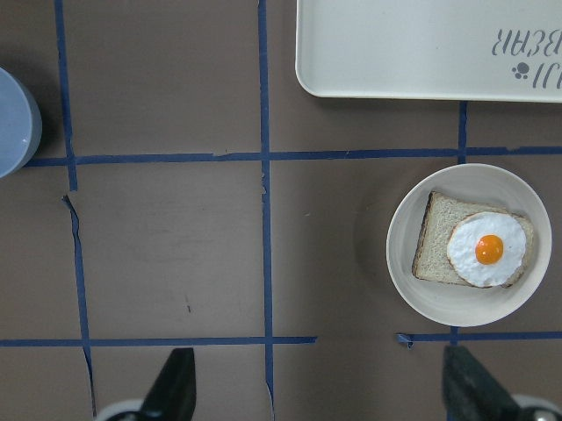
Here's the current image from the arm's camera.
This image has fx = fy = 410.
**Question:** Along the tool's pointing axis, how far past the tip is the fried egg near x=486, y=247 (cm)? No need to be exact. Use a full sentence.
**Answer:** The forward distance from the fingertips along the gripper's pointing direction to the fried egg near x=486, y=247 is 32 centimeters.

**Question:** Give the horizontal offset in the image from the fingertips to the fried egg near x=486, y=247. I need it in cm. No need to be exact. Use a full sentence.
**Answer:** The left-right offset of the fried egg near x=486, y=247 with respect to the end effector is 23 centimeters to the right.

